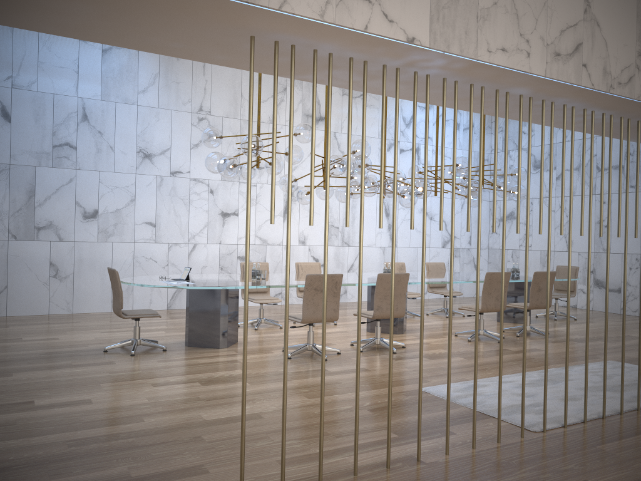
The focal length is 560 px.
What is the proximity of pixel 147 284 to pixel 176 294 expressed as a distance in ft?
14.3

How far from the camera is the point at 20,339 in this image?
7.22 meters

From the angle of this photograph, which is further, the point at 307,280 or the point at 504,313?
the point at 504,313

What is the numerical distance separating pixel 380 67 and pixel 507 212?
11374 mm

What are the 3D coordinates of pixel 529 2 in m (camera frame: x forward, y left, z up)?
(3.57, -1.35, 1.53)

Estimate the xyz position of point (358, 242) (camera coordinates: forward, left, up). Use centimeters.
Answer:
(1254, -86, -5)

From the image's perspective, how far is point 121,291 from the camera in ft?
21.2

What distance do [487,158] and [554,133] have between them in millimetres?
1964

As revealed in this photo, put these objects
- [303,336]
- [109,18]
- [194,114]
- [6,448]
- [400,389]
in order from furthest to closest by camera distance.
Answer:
[194,114]
[303,336]
[400,389]
[6,448]
[109,18]

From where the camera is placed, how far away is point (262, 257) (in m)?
11.4

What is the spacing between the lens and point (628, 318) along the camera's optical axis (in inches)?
425

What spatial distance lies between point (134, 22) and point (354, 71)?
1.41m

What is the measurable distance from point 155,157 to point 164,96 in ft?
3.79

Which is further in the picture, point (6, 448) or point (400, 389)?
point (400, 389)

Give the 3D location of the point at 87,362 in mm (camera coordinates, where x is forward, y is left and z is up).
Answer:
(5982, 2513, -1319)

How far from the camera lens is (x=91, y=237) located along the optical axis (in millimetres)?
9744

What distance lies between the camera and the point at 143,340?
265 inches

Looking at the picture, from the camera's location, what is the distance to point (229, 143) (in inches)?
433

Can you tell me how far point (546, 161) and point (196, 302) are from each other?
957 cm

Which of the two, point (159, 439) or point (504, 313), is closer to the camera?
point (159, 439)

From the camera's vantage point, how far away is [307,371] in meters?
5.83

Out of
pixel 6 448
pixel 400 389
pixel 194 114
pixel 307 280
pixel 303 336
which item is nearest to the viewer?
pixel 6 448

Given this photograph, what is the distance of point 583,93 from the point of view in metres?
4.03
